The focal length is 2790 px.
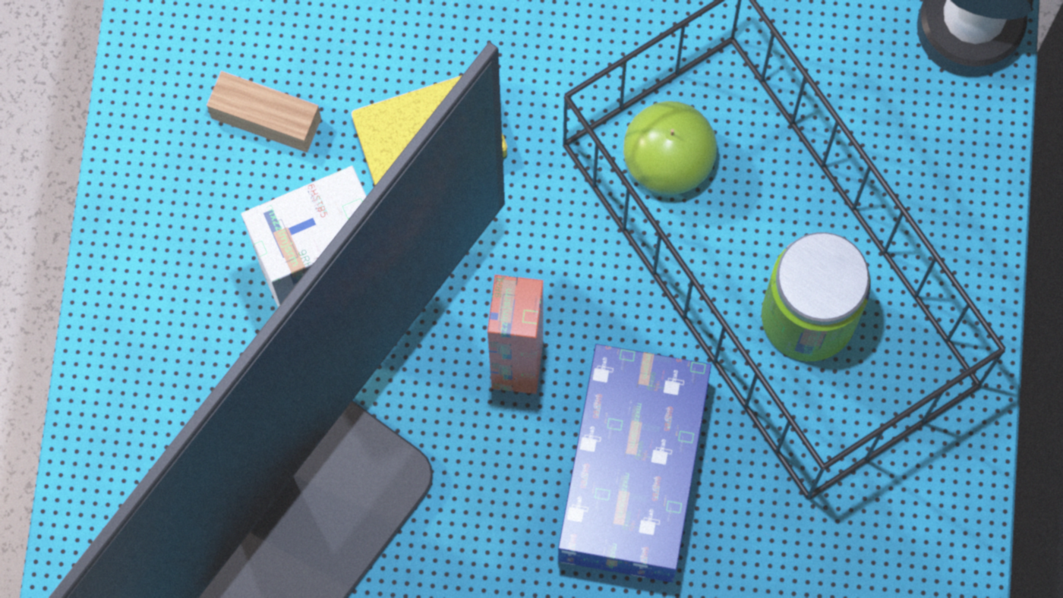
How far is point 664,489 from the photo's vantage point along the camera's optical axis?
2221 mm

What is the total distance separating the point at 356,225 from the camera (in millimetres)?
1866

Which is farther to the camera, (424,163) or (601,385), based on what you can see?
(601,385)

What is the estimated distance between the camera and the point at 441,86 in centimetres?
234.8

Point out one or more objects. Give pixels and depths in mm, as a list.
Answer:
- block [264, 111]: 2334 mm
- monitor [288, 406]: 2025 mm

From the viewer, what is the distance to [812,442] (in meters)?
2.297

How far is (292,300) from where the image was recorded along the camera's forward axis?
72.94 inches

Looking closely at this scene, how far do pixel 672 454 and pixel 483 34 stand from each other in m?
0.416

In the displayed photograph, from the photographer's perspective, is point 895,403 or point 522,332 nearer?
point 522,332

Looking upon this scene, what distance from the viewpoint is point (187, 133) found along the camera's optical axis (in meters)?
2.366

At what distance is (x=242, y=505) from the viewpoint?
210.1 cm

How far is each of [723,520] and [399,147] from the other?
0.412 metres

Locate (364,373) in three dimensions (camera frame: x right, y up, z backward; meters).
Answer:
(-0.131, -0.059, -2.188)

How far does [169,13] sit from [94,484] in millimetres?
414

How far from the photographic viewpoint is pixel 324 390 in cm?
209.9

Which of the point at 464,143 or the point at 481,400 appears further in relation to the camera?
the point at 481,400

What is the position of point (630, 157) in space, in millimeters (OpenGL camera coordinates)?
(82, 117, -2306)

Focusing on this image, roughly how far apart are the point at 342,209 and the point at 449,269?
109 millimetres
